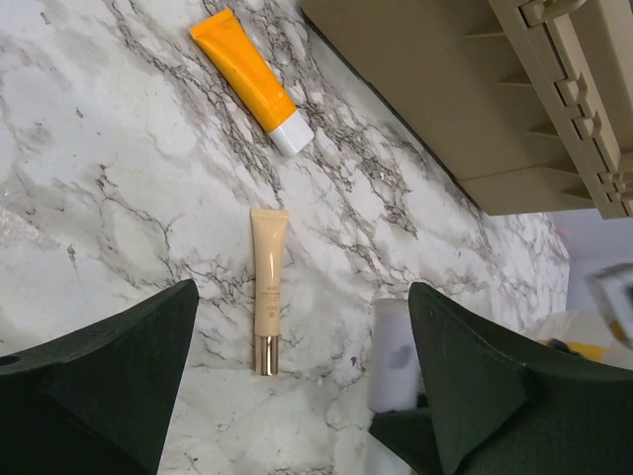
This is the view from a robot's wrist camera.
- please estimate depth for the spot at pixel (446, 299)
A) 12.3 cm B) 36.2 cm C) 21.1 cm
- A)
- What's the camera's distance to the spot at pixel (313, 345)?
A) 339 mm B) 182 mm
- A)
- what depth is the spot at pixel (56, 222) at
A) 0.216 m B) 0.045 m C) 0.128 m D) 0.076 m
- A)
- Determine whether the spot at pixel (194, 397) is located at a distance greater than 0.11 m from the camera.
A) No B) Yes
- B)
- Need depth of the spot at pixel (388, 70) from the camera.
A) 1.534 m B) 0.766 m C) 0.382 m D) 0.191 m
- C)
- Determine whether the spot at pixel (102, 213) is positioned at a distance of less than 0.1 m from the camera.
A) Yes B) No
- B)
